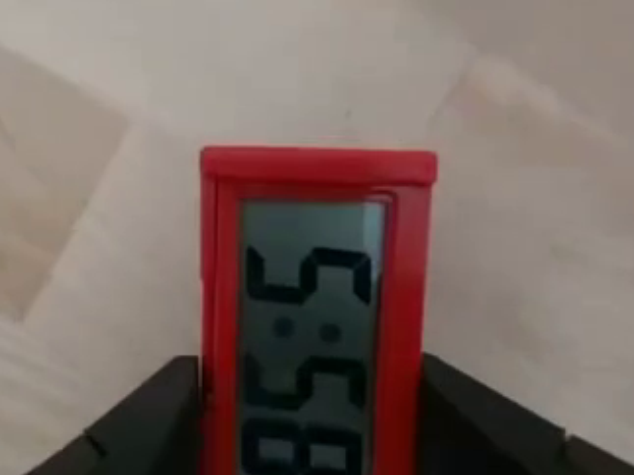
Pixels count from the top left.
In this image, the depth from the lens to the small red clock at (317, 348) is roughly 0.097 meters.
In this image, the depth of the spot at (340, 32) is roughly 0.131 meters.
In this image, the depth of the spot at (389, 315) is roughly 0.097 meters.
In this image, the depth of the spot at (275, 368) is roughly 0.097 meters.
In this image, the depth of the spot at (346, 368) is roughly 0.098 meters.
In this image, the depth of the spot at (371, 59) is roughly 0.131 meters.
